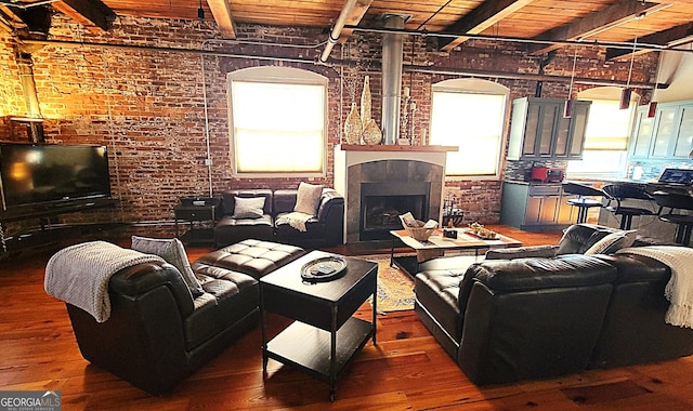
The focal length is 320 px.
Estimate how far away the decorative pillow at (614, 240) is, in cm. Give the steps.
Edge pixels: (585, 252), (637, 234)
Real span ≈ 37.6 cm
Span in pixels = √((637 − 585)² + (252 − 234)²) = 55 px
Distance from the camera = focal length × real span / span in pixels = 320 × 37.6 / 55 = 218.8 cm
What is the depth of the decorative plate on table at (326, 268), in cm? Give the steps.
Edge pixels: (300, 272), (347, 266)
Real span ≈ 30.2 cm
Span in pixels = √((347 − 300)² + (272 − 266)²) = 47 px
Distance from the camera = focal length × real span / span in pixels = 320 × 30.2 / 47 = 205.6 cm
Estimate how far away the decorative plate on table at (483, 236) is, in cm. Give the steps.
Edge pixels: (464, 233), (498, 235)
Real span ≈ 35.8 cm
Span in pixels = √((498 − 464)² + (235 − 233)²) = 34 px
Distance from the camera = focal length × real span / span in pixels = 320 × 35.8 / 34 = 336.9 cm
